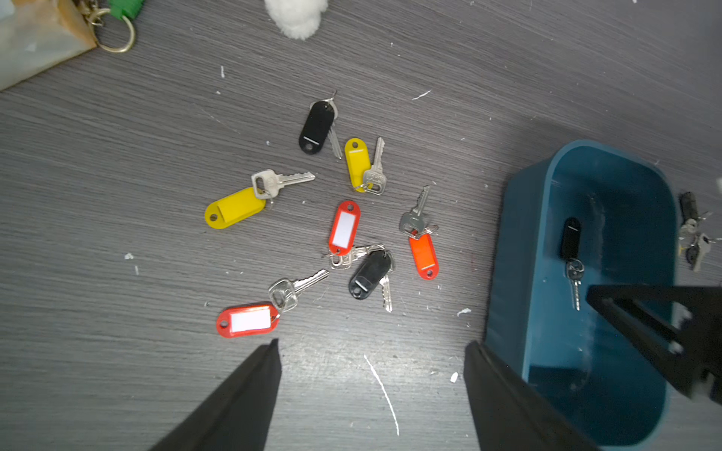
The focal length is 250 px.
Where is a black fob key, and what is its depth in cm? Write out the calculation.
Position in the image: (374, 268)
Edge pixels: (354, 297), (386, 252)
Apparent span = sqrt((386 - 354)**2 + (297 - 252)**2) = 55 px
Physical span ~ 4.9 cm
Depth = focal length * physical span / apparent span = 250 * 4.9 / 55 = 22.3 cm
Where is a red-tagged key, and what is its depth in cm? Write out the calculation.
Position in the image: (342, 238)
Edge pixels: (338, 254), (352, 201)
Apparent span = sqrt((352 - 338)**2 + (254 - 201)**2) = 55 px
Physical span ~ 4.9 cm
Depth = focal length * physical span / apparent span = 250 * 4.9 / 55 = 22.3 cm
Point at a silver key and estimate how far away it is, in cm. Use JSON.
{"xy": [269, 182], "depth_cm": 22.1}
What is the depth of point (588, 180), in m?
0.280
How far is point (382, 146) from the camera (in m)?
0.250
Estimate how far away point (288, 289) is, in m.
0.222
